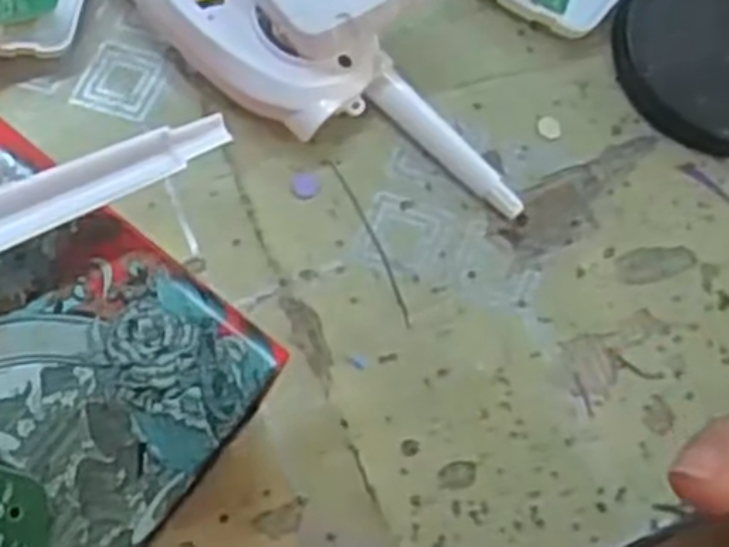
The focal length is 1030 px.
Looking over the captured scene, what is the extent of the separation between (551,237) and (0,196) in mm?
183

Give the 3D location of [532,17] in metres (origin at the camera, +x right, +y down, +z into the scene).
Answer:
(0.054, -0.084, 0.340)

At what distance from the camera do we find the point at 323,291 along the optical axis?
31.1 cm

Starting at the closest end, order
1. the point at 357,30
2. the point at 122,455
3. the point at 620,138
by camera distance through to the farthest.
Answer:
the point at 122,455 < the point at 357,30 < the point at 620,138

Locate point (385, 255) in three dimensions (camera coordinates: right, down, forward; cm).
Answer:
(0.6, -0.6, 31.8)

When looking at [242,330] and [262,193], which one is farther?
[262,193]

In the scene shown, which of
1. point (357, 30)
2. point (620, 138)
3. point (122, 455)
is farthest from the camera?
point (620, 138)

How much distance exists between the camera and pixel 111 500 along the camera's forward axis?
19.8cm

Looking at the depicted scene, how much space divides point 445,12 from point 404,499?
0.506 feet

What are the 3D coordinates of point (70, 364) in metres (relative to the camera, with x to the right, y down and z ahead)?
(-0.059, 0.018, 0.202)

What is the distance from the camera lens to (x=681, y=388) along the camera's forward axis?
1.064ft

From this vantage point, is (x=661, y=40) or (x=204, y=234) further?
(x=661, y=40)

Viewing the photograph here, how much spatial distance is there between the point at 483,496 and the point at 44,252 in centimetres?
15.4

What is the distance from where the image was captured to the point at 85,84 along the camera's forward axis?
0.31 meters

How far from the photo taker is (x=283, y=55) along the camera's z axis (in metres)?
0.30

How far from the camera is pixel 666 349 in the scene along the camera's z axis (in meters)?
0.33

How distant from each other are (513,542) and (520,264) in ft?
0.26

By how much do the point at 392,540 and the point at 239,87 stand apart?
13.5cm

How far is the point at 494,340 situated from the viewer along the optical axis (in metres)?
0.32

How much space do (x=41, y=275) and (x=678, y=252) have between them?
8.09 inches

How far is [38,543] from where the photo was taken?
0.627 ft

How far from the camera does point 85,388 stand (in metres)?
0.20
